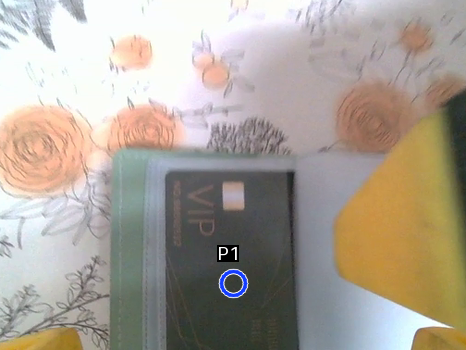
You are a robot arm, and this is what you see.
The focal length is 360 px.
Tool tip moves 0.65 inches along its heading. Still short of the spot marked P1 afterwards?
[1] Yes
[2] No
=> [1] Yes
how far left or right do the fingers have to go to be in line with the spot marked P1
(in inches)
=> left by 0.4 inches
